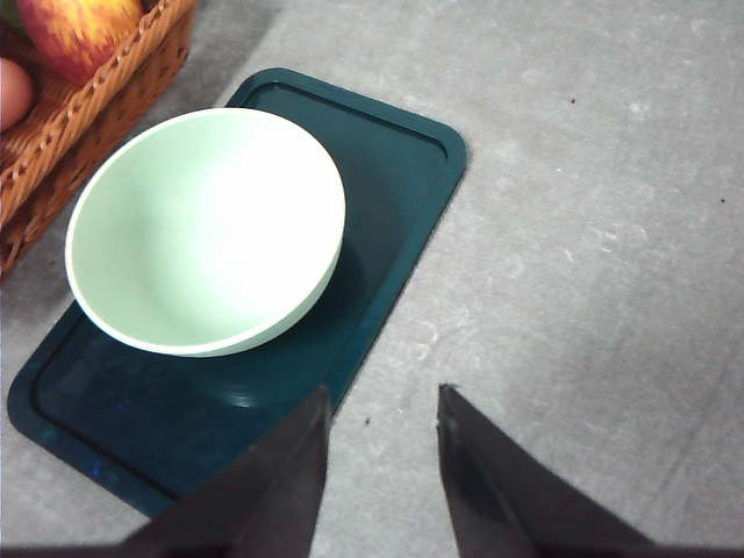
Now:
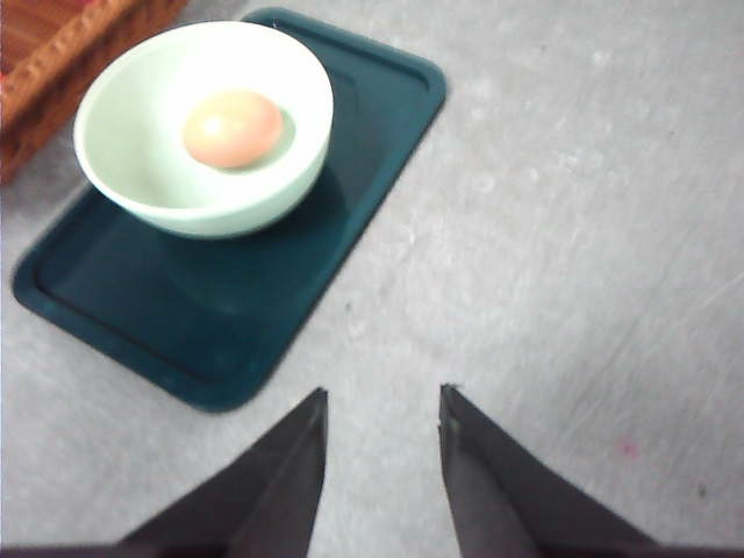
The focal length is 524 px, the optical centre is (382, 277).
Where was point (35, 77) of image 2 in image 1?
[19, 185]
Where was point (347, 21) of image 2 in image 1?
[355, 79]
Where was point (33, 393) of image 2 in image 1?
[36, 531]
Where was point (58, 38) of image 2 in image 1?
[44, 140]
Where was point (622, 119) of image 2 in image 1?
[666, 184]
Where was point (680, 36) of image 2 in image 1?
[728, 79]
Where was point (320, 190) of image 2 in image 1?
[332, 282]
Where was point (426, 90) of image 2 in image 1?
[444, 158]
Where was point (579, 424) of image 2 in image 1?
out of view
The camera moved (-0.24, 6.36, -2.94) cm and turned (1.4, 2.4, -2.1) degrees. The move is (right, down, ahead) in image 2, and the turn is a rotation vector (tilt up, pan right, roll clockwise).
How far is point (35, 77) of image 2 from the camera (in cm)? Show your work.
Match in image 1: (19, 185)
Lens distortion: small
Without the rotation = (19, 185) rotated by (-1.4, -2.4, 2.1) degrees = (-9, 182)
Parallax in y = 182 − 77 = 105 px
Pixels from centre = 182 − 277 = -95 px
Depth = (focal length × move down − pixels from centre × move ahead) / parallax = (524 × 6.36 − (-95) × (-2.94)) / 105 = (3332.64 − 279.3) / 105 = 3053.34 / 105 = 29.1 cm
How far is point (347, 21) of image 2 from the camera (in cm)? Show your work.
Match in image 1: (355, 79)
Lens distortion: small
Without the rotation = (355, 79) rotated by (-1.4, -2.4, 2.1) degrees = (340, 92)
Parallax in y = 92 − 21 = 71 px
Pixels from centre = 92 − 277 = -185 px
Depth = (focal length × move down − pixels from centre × move ahead) / parallax = (524 × 6.36 − (-185) × (-2.94)) / 71 = (3332.64 − 543.9) / 71 = 2788.74 / 71 = 39.3 cm
